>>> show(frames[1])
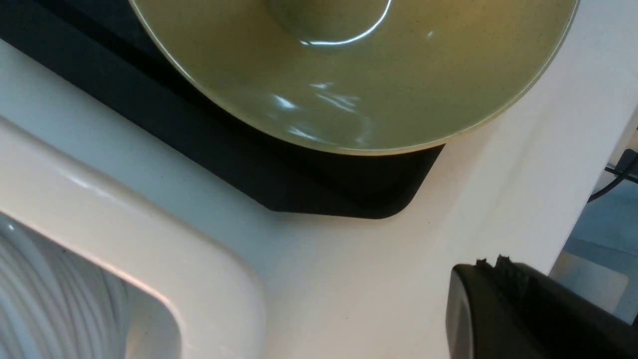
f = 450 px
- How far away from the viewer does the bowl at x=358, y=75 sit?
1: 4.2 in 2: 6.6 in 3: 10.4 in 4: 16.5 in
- 3
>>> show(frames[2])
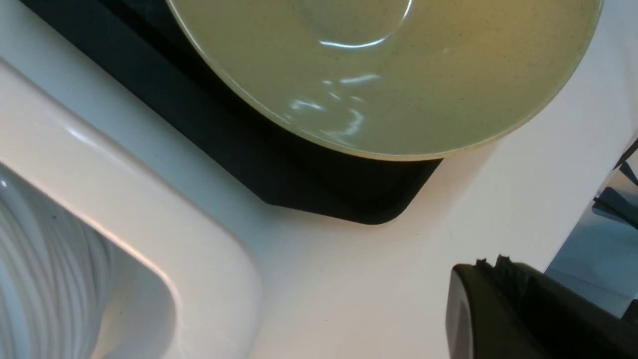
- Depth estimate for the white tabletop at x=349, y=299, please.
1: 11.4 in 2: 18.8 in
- 1
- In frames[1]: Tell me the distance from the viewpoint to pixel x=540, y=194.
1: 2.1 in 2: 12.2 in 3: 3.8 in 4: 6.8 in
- 2
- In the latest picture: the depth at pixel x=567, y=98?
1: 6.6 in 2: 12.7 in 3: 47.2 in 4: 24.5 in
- 2
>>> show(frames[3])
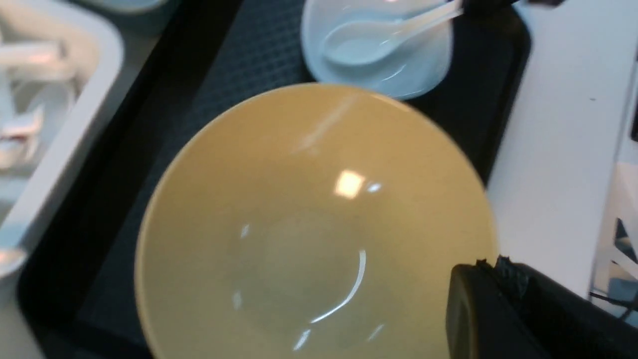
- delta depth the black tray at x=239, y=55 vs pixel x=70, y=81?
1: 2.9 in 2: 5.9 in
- 1
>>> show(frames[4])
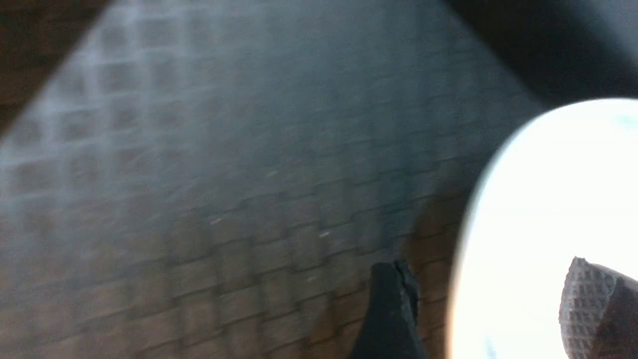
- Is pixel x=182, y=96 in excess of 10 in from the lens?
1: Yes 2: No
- 2
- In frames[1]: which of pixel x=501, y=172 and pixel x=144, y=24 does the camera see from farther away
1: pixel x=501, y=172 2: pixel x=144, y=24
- 1
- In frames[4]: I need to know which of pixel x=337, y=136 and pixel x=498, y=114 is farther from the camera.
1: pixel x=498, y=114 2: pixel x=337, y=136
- 1
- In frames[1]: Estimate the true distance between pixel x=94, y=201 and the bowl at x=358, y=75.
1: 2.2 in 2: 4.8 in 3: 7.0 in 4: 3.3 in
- 3
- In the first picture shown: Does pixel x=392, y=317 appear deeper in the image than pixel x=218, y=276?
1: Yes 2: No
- 1
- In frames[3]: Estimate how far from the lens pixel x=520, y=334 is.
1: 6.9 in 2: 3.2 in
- 2
